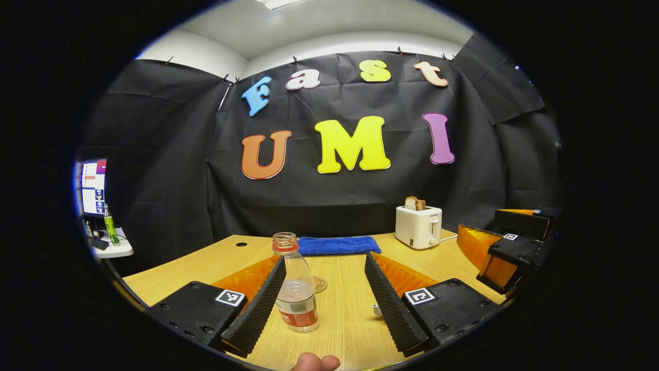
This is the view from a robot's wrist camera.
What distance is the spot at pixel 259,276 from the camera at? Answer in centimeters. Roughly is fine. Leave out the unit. 10
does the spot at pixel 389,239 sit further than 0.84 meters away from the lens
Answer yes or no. no
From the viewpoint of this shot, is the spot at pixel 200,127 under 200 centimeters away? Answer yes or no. yes
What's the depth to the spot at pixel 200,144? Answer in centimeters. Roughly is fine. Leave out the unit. 71
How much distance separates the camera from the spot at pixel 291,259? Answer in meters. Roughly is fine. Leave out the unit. 0.16
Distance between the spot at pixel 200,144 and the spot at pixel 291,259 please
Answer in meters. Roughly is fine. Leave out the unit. 0.98
